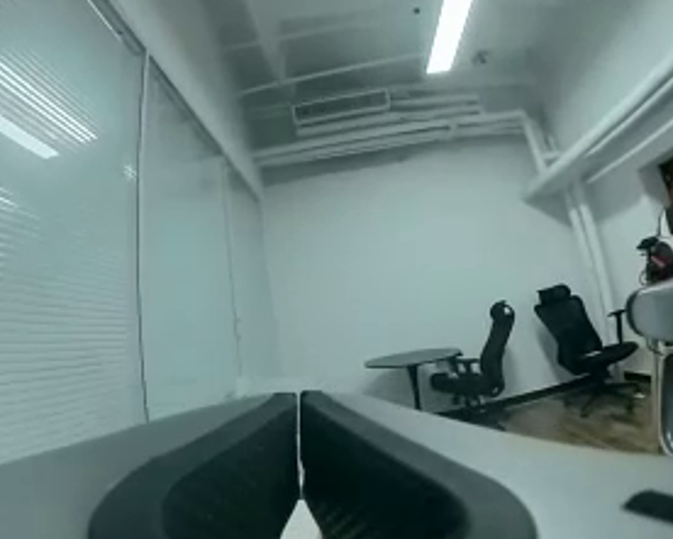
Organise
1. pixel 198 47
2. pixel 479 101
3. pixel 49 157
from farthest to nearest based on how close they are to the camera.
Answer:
pixel 479 101, pixel 198 47, pixel 49 157

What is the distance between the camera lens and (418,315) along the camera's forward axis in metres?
3.335

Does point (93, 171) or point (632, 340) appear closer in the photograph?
point (93, 171)

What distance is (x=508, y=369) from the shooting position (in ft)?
10.568

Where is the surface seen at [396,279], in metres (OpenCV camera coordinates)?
(0.552, 0.094, 3.405)

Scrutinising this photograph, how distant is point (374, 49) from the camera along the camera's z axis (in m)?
2.867

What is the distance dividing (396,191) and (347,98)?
1039 mm

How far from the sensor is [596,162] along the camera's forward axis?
283.6 cm

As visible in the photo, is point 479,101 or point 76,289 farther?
point 479,101

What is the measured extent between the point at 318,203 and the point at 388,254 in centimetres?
85.7

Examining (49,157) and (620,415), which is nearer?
(49,157)

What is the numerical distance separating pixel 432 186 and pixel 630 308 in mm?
2097

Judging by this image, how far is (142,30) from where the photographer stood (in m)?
1.260

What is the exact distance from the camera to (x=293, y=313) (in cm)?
336.1

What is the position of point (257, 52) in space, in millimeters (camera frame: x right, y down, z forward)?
(-643, -1812, 2691)

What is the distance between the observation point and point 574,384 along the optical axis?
3174 mm

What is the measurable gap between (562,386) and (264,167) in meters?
3.515

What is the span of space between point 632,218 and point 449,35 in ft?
7.066

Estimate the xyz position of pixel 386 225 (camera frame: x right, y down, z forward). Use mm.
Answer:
(485, -419, 3516)

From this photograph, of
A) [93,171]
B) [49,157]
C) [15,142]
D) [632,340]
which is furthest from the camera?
[632,340]

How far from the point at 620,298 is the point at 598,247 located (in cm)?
50.0

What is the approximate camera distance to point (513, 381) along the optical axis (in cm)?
319.5

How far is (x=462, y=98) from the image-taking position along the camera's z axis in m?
3.226
